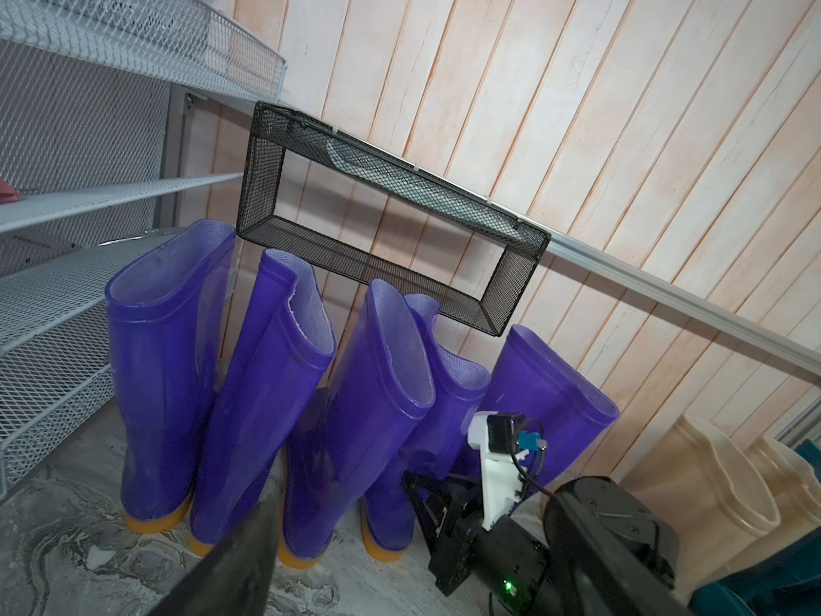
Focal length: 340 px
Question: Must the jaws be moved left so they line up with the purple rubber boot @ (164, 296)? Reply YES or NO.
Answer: YES

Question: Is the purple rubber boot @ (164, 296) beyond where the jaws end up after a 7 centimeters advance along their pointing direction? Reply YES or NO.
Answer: YES

